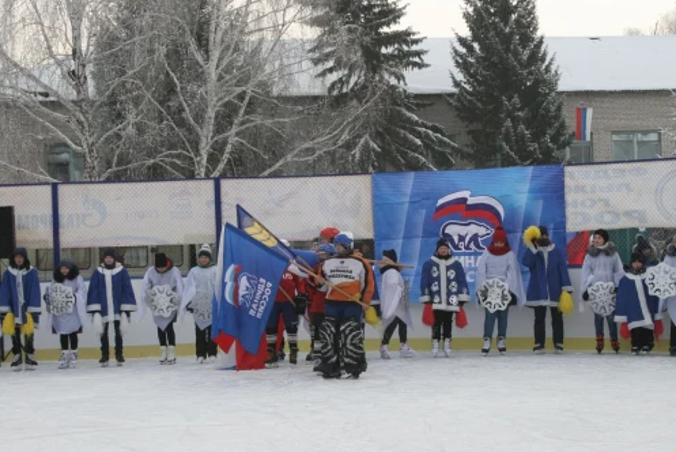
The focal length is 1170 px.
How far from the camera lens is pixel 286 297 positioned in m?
14.3

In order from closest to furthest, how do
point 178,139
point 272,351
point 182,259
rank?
1. point 272,351
2. point 182,259
3. point 178,139

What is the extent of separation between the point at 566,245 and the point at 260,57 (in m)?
14.1

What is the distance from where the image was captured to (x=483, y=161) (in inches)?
1485

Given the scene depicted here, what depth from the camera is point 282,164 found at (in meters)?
28.9

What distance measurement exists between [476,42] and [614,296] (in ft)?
76.4

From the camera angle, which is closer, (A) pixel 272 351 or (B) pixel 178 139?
(A) pixel 272 351

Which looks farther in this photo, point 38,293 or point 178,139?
point 178,139

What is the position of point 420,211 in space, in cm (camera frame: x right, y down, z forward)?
(118, -20, 1651)

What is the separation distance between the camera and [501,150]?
35858 mm

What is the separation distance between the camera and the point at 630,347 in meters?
15.0

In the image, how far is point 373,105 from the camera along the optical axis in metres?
32.0

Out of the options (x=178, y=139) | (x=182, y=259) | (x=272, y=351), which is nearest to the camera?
(x=272, y=351)

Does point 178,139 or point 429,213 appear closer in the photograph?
point 429,213

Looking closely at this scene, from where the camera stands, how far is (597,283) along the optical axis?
14828 millimetres

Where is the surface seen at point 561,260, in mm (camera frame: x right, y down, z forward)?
(2948, 458, 15382)

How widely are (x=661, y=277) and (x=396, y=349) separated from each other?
3.94m

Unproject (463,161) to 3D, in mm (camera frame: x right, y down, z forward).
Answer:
(4153, -2144, 38705)

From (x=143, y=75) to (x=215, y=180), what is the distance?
38.5 ft

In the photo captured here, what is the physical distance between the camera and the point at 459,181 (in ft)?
54.0

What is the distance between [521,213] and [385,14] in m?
19.0

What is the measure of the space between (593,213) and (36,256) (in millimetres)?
8203

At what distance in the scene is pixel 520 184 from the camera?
16231 mm
